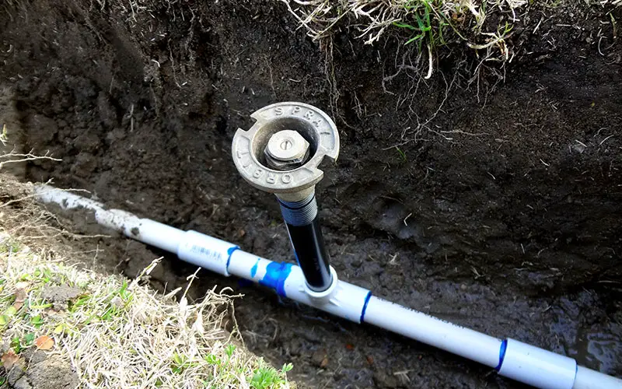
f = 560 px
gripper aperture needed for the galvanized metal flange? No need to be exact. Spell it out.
Six centimetres.
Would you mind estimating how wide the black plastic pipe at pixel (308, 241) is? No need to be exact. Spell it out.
Two centimetres.
